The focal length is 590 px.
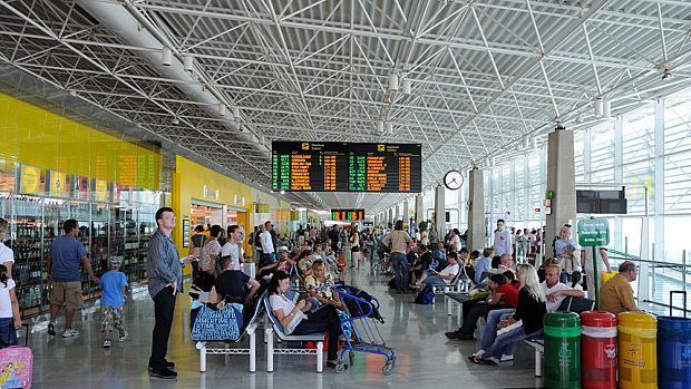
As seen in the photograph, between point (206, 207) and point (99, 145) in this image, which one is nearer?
point (99, 145)

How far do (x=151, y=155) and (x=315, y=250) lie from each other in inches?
245

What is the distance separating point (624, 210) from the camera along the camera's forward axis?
47.9ft

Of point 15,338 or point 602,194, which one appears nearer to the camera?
point 15,338

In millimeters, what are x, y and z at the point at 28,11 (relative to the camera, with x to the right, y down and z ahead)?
(-6532, -3765, 12117)

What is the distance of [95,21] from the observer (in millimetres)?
12609

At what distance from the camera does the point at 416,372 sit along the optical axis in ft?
21.0

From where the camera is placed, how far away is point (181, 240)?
18766mm

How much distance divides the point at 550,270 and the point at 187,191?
15.1m

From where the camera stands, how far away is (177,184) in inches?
739

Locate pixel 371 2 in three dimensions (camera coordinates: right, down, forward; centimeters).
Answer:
(49, -357, 1096)

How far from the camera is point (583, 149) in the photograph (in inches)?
955

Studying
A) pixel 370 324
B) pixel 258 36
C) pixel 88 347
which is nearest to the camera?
pixel 88 347

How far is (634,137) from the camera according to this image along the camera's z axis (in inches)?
803

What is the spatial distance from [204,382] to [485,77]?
42.3ft

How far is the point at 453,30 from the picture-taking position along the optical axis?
11422mm

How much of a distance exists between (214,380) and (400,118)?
17383 millimetres

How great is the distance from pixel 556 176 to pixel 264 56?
760 centimetres

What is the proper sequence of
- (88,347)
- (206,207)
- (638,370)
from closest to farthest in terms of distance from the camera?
1. (638,370)
2. (88,347)
3. (206,207)

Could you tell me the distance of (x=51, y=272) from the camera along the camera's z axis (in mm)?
8750

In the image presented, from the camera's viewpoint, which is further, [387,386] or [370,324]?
[370,324]

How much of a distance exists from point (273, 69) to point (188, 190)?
6.16 metres

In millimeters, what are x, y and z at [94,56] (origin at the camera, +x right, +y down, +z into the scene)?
(-6192, -3405, 14492)
